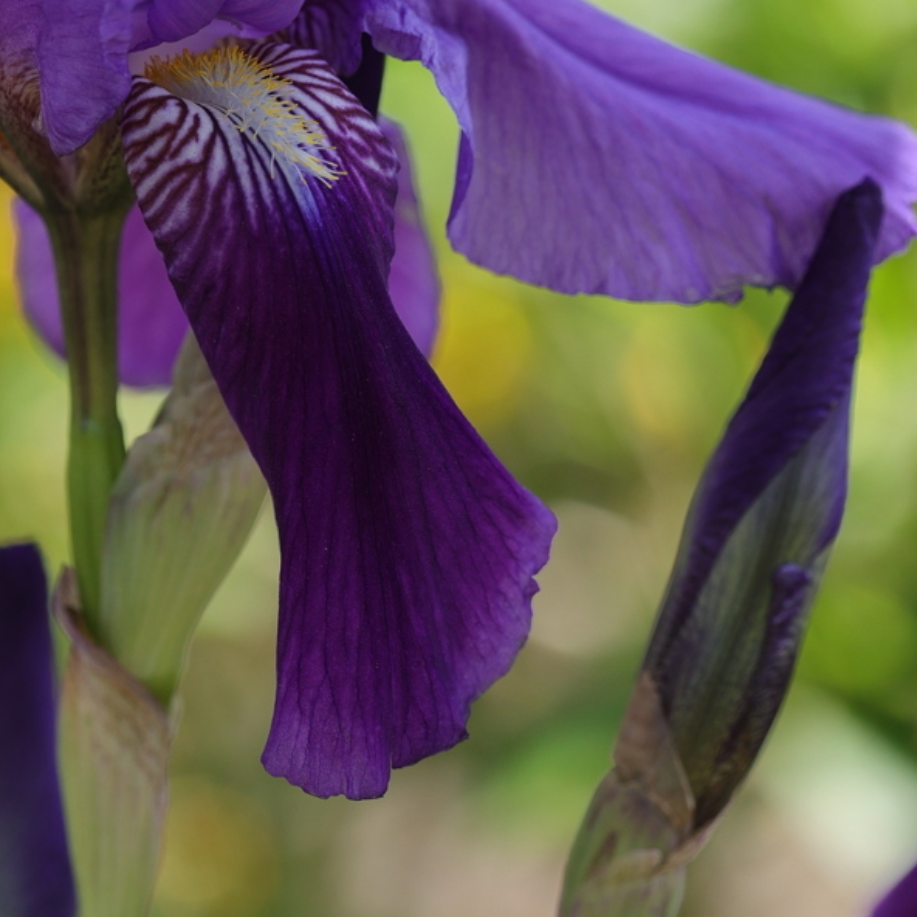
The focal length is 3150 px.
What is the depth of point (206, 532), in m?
0.263
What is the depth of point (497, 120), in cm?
28.8
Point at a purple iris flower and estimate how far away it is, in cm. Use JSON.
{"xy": [239, 157], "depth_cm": 25.6}
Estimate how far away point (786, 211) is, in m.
0.284
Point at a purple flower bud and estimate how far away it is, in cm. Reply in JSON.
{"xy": [8, 899], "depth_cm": 29.3}
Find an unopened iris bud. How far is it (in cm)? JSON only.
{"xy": [716, 651], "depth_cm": 27.9}
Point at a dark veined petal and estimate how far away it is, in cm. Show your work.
Location: (336, 412)
Edge pixels: (230, 42), (436, 748)
Span in the image = sqrt((436 - 230)^2 + (748 - 42)^2) = 735 px
True span: about 5.9 cm
Depth = focal length * true span / span in the image = 3150 * 5.9 / 735 = 25.3 cm
